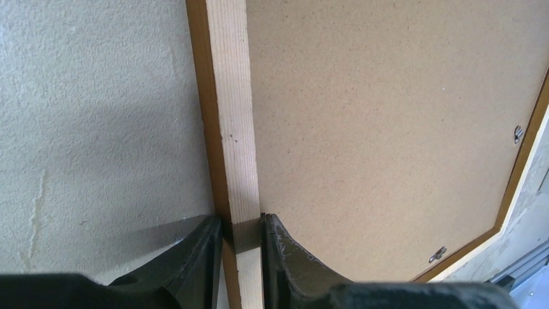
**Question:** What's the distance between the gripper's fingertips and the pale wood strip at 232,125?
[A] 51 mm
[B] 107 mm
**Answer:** A

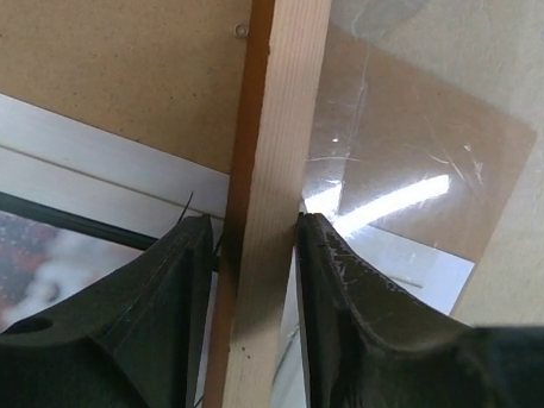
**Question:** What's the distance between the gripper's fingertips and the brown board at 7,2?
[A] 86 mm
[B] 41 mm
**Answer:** A

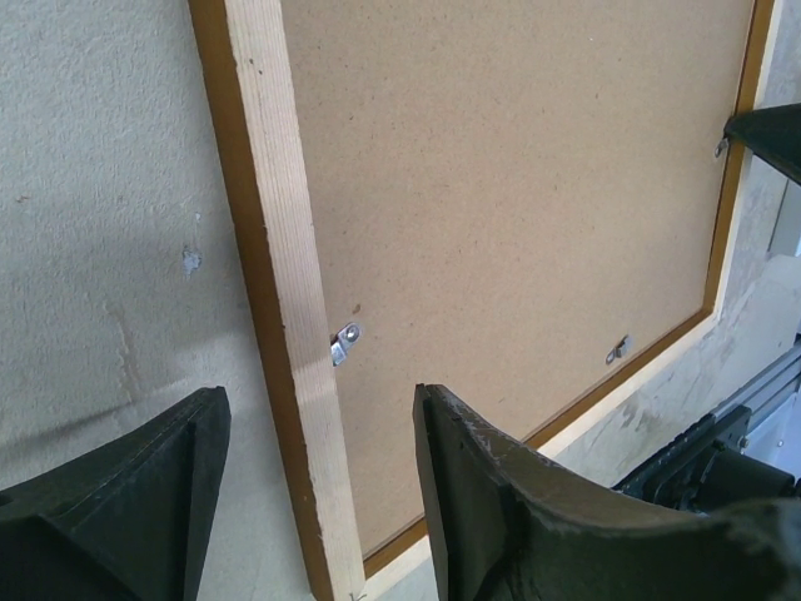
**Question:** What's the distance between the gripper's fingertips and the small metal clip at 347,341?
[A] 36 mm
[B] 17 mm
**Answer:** A

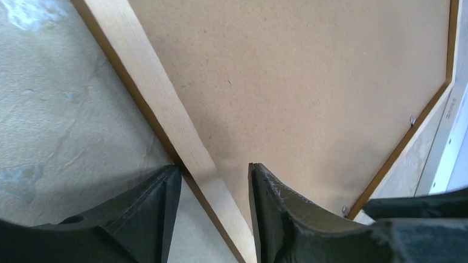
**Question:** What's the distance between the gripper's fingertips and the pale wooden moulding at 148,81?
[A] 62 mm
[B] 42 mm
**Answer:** A

